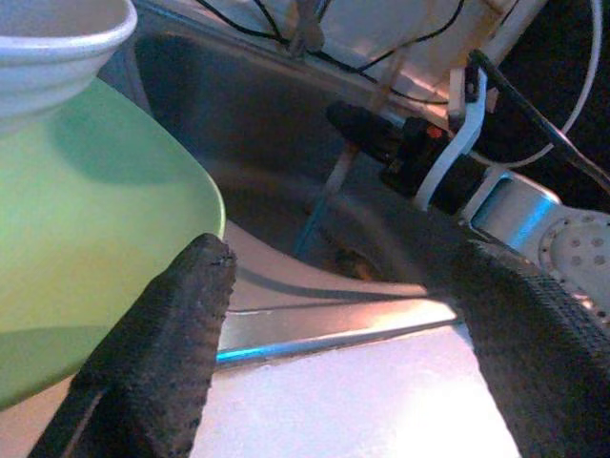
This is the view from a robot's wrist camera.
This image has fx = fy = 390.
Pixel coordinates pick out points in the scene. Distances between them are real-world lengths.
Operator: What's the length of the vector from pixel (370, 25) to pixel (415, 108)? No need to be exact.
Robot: approximately 15 centimeters
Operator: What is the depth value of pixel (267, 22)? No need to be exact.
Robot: approximately 52 centimeters
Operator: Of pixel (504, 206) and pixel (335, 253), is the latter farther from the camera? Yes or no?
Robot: yes
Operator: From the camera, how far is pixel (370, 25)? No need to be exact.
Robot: approximately 60 centimeters
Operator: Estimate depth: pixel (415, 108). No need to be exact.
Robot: approximately 65 centimeters
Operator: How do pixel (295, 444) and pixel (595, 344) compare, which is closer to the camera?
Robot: pixel (595, 344)
